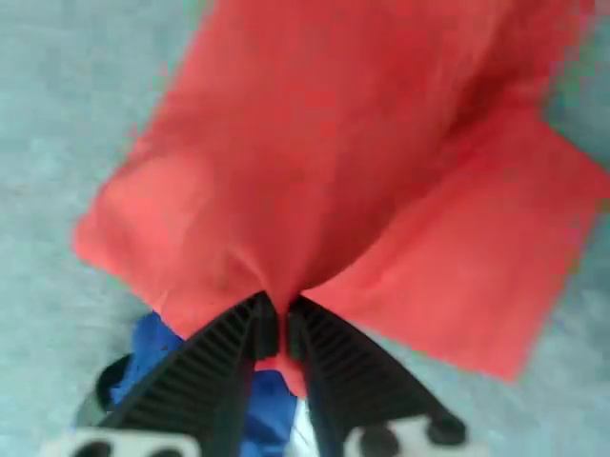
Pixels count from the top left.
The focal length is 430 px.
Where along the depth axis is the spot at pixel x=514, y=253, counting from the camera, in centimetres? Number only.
19.5
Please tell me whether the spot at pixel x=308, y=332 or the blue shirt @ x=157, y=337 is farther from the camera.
blue shirt @ x=157, y=337
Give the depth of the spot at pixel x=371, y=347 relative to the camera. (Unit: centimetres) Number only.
10.2
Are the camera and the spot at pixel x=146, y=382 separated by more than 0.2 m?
No.
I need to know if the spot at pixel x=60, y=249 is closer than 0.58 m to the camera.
Yes.
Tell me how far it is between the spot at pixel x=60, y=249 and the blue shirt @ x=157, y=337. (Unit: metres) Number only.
0.117
